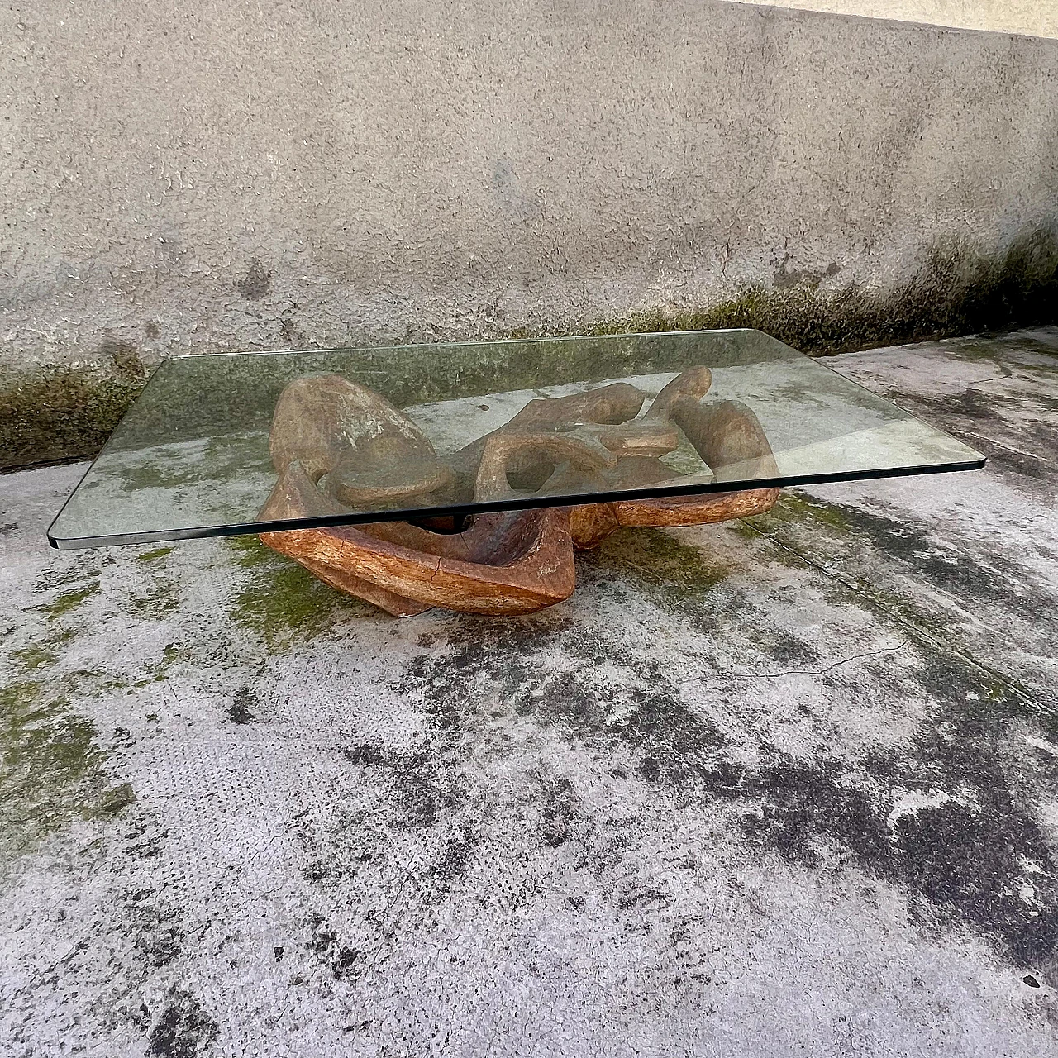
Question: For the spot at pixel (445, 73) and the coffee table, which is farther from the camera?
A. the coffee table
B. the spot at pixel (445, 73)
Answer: B.

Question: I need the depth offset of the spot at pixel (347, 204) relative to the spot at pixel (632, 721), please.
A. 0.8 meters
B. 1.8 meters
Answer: A.

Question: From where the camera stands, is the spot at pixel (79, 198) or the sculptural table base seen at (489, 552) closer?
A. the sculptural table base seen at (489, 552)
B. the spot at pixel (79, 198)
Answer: A.

